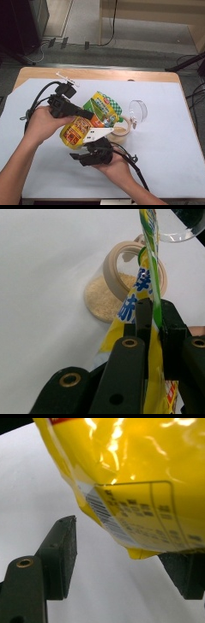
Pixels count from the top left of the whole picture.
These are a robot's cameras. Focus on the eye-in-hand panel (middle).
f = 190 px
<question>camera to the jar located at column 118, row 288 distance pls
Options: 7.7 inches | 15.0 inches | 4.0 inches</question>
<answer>7.7 inches</answer>
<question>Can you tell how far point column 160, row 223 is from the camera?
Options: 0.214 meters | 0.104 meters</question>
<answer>0.214 meters</answer>
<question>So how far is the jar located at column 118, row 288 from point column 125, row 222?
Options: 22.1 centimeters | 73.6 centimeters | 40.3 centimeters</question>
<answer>22.1 centimeters</answer>
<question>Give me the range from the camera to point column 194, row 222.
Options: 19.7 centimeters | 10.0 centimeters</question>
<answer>19.7 centimeters</answer>
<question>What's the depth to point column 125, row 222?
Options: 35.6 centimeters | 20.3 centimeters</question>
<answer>35.6 centimeters</answer>
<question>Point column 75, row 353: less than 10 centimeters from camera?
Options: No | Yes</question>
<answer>No</answer>
